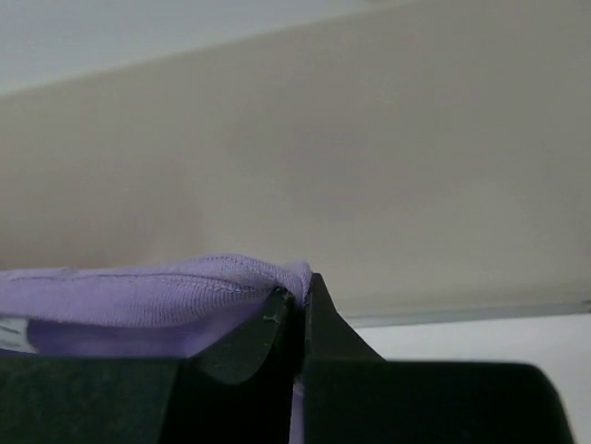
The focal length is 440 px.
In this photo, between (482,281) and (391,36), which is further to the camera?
(482,281)

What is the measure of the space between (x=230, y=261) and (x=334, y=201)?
56.5cm

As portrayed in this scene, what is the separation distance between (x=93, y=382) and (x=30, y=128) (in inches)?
31.09

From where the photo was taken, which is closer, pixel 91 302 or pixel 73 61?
pixel 91 302

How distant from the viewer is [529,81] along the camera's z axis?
0.53 metres

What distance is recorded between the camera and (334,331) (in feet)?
0.31

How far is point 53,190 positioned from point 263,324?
792 millimetres

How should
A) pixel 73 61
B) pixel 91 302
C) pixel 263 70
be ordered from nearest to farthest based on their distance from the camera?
pixel 91 302 < pixel 263 70 < pixel 73 61

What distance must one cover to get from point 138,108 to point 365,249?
42.2cm

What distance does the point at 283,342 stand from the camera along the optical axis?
0.09 m

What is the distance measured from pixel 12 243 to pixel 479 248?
879 millimetres

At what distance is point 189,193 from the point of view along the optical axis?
2.388 ft

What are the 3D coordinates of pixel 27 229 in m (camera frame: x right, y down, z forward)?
(-0.505, 0.014, 0.843)

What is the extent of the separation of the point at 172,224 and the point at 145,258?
0.375ft

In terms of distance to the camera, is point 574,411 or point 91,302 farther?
point 574,411

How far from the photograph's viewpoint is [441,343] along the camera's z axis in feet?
2.46

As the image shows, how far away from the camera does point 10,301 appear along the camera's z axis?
15.7 centimetres

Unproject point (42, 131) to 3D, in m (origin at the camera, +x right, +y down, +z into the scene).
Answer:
(-0.394, -0.141, 0.699)

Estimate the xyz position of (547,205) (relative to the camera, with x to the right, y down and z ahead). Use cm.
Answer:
(38.3, -2.5, 63.8)

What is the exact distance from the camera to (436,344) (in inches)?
29.50

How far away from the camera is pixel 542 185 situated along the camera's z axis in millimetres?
616

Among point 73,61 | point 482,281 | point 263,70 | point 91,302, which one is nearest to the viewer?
point 91,302

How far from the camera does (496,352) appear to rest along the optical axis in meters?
0.70
